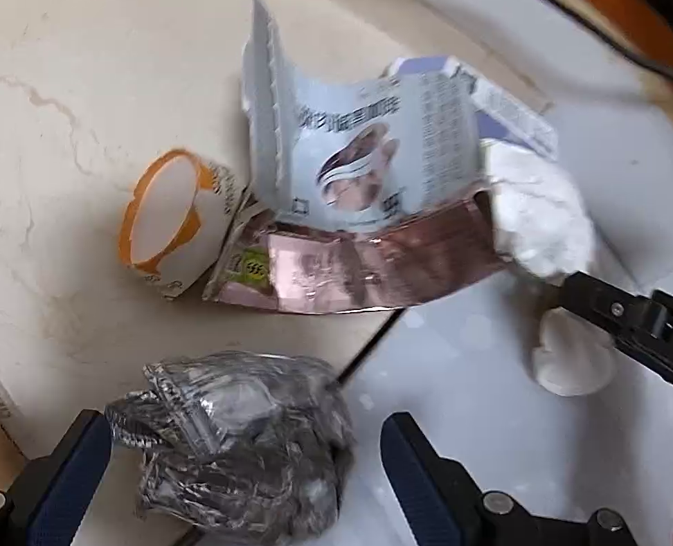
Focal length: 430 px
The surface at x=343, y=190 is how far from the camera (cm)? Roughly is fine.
19cm

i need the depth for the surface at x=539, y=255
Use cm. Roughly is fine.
17cm

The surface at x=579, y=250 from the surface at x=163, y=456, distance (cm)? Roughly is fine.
19cm

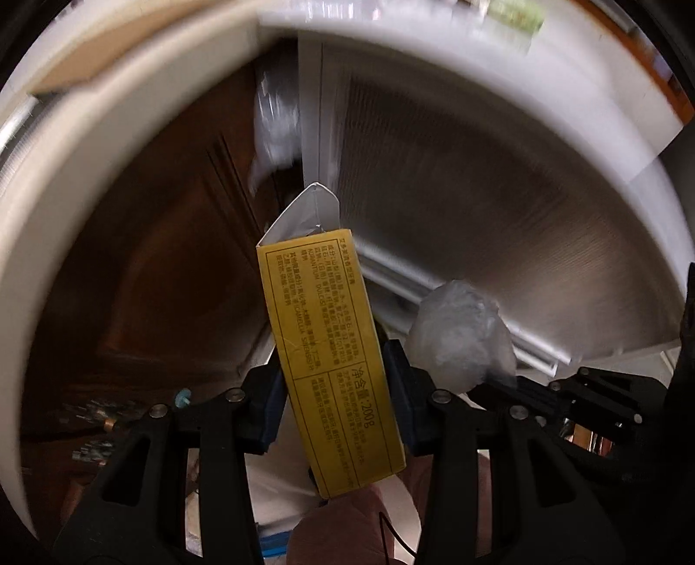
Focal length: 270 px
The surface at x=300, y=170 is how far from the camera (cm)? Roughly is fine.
28cm

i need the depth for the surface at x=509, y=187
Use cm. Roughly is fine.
15cm

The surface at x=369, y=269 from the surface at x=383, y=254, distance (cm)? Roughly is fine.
4cm

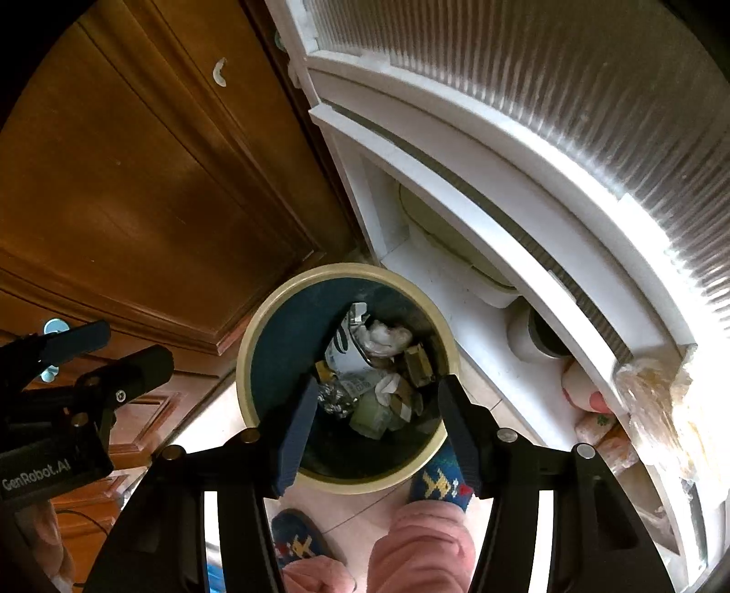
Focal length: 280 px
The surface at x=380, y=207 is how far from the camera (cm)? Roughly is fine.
33cm

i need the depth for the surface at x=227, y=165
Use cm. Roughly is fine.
22cm

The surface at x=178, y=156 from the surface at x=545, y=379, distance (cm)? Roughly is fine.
50cm

